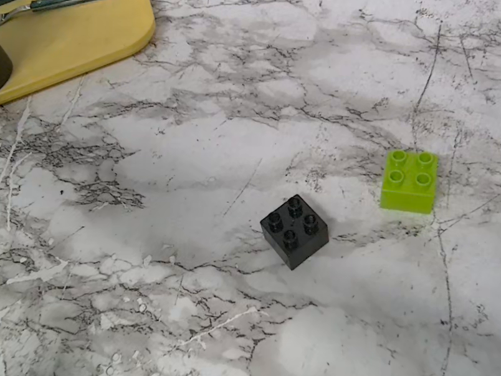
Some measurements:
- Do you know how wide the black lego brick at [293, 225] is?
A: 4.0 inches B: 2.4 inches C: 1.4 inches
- C
